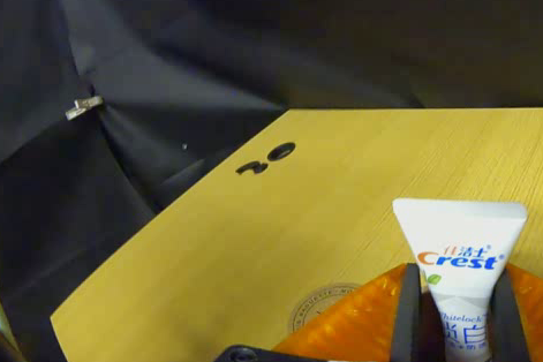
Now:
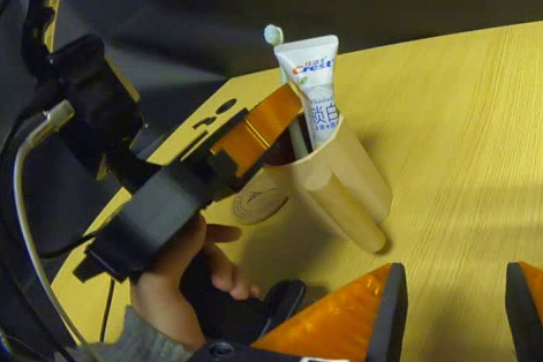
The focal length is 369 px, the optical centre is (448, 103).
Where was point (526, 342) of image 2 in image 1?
on the gripper
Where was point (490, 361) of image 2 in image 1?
out of view
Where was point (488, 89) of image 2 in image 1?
out of view
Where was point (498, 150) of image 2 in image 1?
out of view
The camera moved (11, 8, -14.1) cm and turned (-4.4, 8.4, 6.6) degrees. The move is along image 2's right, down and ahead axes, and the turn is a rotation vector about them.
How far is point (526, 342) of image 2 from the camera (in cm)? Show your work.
Same point in image 1: it moves with the camera, so can't triangulate
Depth ≈ 8.5 cm
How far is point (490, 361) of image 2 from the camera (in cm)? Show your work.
Same point in image 1: out of view, so can't triangulate
Depth ≈ 16.3 cm
